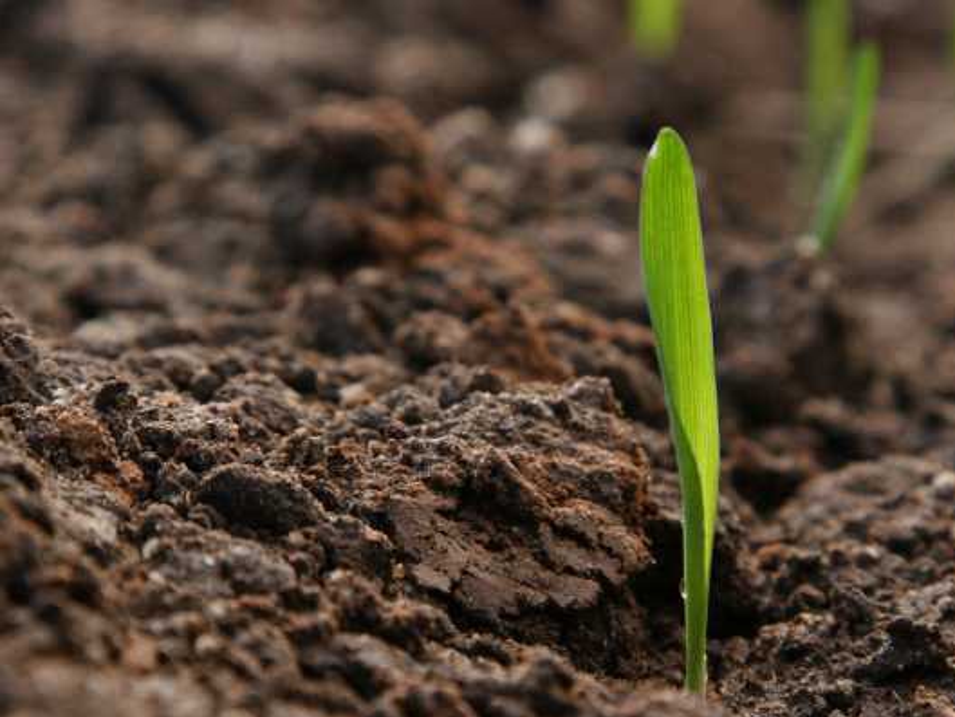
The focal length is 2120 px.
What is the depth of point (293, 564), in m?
0.205
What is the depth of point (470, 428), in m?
0.232
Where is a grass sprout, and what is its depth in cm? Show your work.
Position in the image: (683, 367)
Opposite edges: (667, 129), (704, 687)
Span in the image = sqrt((704 - 667)**2 + (687 - 129)**2) = 559 px
True span ~ 5.4 cm
Depth = focal length * true span / span in the image = 2120 * 5.4 / 559 = 20.5 cm
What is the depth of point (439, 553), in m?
0.217
